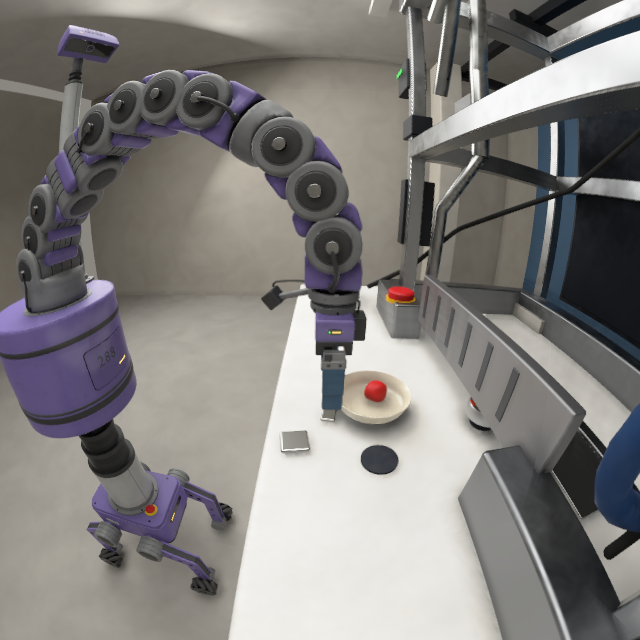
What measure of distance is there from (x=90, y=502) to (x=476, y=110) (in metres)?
2.056

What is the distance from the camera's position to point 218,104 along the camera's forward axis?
10.37 inches

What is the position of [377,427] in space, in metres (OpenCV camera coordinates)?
(0.118, 0.221, 0.570)

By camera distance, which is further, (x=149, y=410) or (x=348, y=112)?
(x=348, y=112)

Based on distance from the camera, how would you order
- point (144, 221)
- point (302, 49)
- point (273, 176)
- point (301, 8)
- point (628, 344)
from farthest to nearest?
point (144, 221), point (302, 49), point (301, 8), point (628, 344), point (273, 176)

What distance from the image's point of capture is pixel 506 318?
1.155 metres

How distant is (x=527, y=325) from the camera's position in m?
1.078

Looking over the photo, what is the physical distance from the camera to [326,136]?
3084mm

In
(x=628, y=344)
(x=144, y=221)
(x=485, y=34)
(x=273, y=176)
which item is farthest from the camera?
(x=144, y=221)

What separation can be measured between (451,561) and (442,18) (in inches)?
57.19

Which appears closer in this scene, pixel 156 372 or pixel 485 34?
pixel 485 34

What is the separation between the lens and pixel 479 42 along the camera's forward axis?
635 mm

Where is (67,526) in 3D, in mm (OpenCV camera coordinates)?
(-1206, 986, 779)

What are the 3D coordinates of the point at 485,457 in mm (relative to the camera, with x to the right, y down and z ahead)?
(235, 195, 342)

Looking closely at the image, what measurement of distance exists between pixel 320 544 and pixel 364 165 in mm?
3670

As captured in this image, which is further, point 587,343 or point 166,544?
point 587,343

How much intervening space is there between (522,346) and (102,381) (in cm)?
126.8

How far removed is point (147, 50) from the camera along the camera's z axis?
1874mm

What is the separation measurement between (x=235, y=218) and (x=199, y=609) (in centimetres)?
374.6

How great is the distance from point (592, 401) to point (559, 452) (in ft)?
1.862

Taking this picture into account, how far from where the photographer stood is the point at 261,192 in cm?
336.1

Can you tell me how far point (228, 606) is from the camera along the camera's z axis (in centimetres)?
67.8

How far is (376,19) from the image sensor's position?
171.8 centimetres
